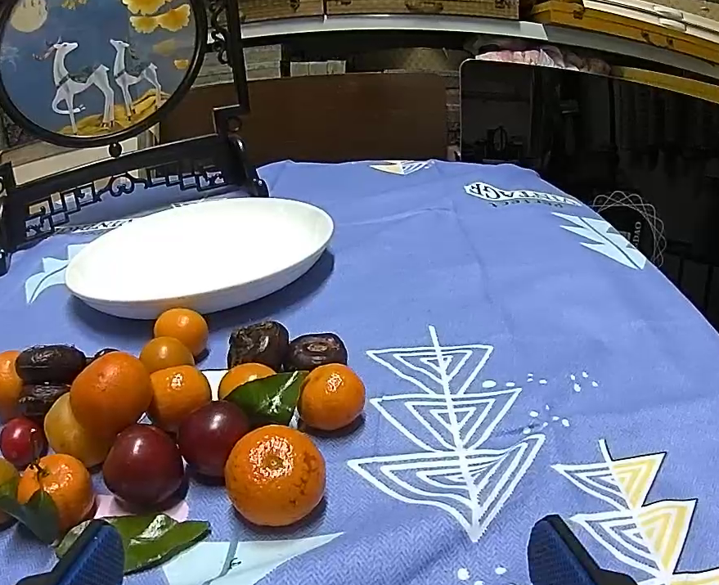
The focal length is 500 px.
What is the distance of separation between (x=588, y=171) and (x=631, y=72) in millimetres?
363

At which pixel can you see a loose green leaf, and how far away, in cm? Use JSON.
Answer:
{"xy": [155, 540], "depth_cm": 19.5}

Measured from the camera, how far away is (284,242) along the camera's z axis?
0.505 meters

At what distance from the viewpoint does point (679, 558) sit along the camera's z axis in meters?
0.170

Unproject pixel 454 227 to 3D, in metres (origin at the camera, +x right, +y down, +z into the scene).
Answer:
(0.105, -0.074, 0.551)

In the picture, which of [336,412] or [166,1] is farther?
[166,1]

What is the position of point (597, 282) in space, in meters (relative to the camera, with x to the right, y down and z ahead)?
(0.214, -0.016, 0.419)

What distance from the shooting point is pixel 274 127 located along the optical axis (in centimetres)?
138.7

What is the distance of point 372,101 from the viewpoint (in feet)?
4.408

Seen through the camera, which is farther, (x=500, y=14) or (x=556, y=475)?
(x=500, y=14)

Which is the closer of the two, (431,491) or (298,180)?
(431,491)

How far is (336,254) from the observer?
1.618 feet

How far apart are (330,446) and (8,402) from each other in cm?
20.9

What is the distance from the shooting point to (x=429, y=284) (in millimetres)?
430

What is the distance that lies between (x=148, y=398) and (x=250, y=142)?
128.4 centimetres

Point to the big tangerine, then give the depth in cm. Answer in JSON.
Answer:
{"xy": [275, 476], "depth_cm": 19.9}

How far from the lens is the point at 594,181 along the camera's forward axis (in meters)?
1.294

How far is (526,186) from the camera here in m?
0.711

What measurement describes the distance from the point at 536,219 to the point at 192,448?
18.57 inches
